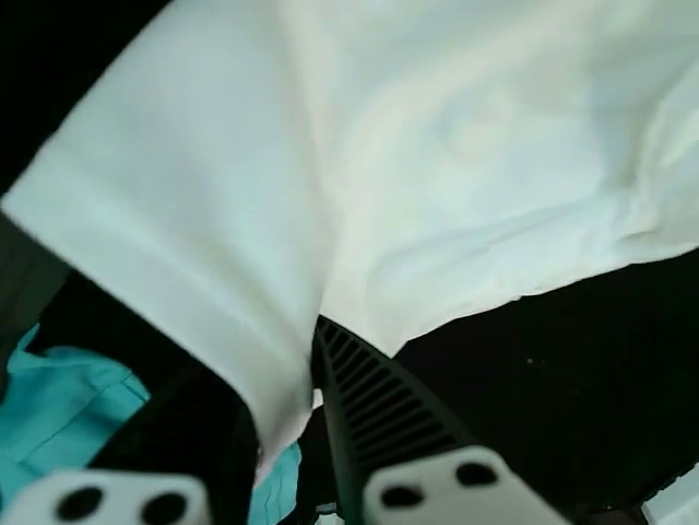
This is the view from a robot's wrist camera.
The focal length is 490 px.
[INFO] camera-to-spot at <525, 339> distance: 218 millimetres.
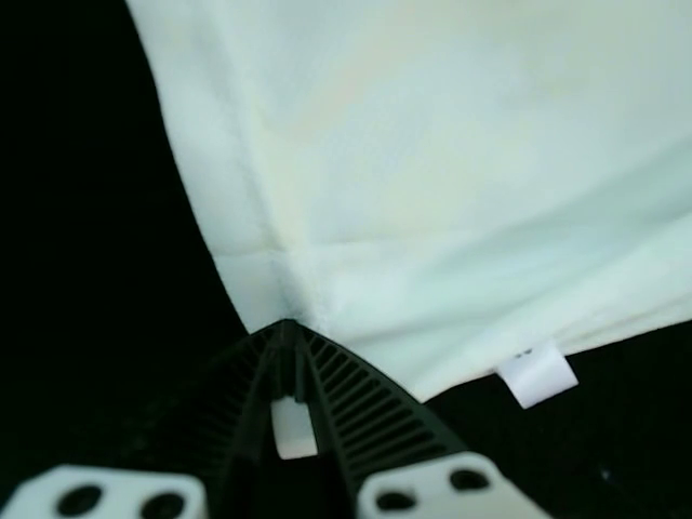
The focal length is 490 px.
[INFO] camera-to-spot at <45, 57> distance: 115 millimetres.
